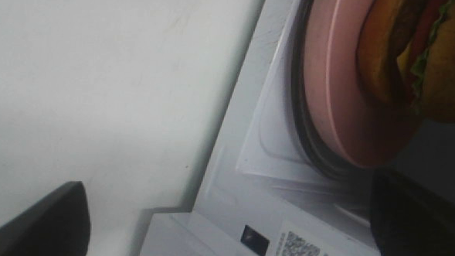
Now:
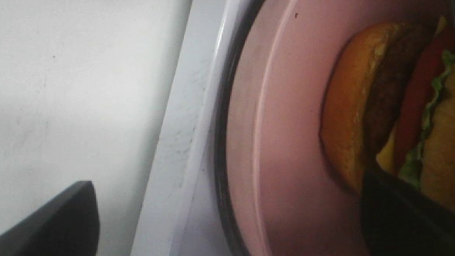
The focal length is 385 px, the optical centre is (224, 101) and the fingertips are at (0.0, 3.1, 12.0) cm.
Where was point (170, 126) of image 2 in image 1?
[262, 28]
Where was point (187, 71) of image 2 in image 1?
out of view
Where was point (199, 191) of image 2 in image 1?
[280, 71]
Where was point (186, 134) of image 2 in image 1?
[275, 32]
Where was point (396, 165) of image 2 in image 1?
[409, 64]
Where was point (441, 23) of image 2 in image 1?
out of view
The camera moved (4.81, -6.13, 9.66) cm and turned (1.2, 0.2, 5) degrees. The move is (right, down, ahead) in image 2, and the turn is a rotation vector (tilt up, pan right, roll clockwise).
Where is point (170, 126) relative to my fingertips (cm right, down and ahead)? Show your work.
Match in image 1: (262, 28)
Lens distortion: small
Corrected for the turn = (262, 28) rotated by (-1.2, -0.2, -5) degrees = (254, 33)
Parallax in y = 33 - 126 = -93 px
Pixels from centre = 33 - 101 = -68 px
Depth = (focal length * move down - pixels from centre * move ahead) / parallax = (385 * (-6.13) - (-68) * 9.66) / (-93) = (-2360.05 - (-656.88)) / (-93) = -1703.17 / (-93) = 18.3 cm
Right of the camera = (x - centre x) * depth / focal length = (170 - 224) * 18.3 / 385 = -2.6 cm
Down from the camera = (y - centre y) * depth / focal length = (126 - 101) * 18.3 / 385 = 1.2 cm
From the fingertips = (right, down, depth) - fingertips = (-2.6, 1.2, 18.3) - (0.0, 3.1, 12.0) = (-2.6, -1.9, 6.3) cm
Between the fingers? no
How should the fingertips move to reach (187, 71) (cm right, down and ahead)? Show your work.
Match in image 1: out of view, so can't triangulate
Depth: about 18.2 cm
Right of the camera = (x - centre x) * depth / focal length = (187 - 224) * 18.2 / 385 = -1.7 cm
Down from the camera = (y - centre y) * depth / focal length = (71 - 101) * 18.2 / 385 = -1.4 cm
From the fingertips = (right, down, depth) - fingertips = (-1.7, -1.4, 18.2) - (0.0, 3.1, 12.0) = (-1.7, -4.5, 6.2) cm
Between the fingers? no
